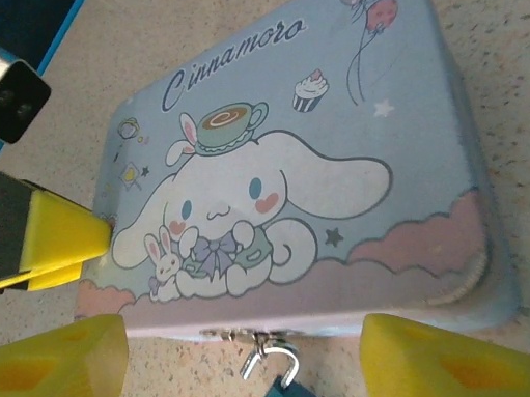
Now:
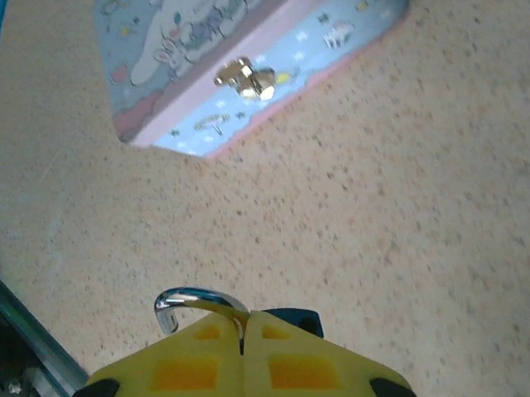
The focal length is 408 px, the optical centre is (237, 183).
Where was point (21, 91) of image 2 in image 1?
[37, 149]
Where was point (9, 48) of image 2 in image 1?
hidden
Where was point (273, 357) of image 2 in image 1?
on the gripper
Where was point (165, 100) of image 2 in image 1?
[135, 318]
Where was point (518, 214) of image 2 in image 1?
out of view
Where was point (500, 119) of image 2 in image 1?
out of view
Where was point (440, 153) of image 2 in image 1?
out of view
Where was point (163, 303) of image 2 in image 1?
on the gripper
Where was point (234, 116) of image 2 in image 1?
hidden
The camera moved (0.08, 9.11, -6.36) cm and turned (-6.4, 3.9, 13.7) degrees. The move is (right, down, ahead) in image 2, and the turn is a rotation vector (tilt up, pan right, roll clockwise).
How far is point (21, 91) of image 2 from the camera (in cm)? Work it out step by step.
Same point in image 1: (37, 149)
Lens distortion: small
With the camera's turn undone = (37, 149) rotated by (6.4, -3.9, -13.7) degrees = (-9, 155)
Shift in y = 155 - 91 = 64 px
Pixels from centre = 155 - 183 = -28 px
Depth = (focal length * move down - pixels from centre * move ahead) / shift = (408 * 9.11 - (-28) * (-6.36)) / 64 = (3716.88 - 178.08) / 64 = 3538.8 / 64 = 55.3 cm
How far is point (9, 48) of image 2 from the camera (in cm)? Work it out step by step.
Same point in image 1: hidden, so can't triangulate
Depth ~ 59.4 cm
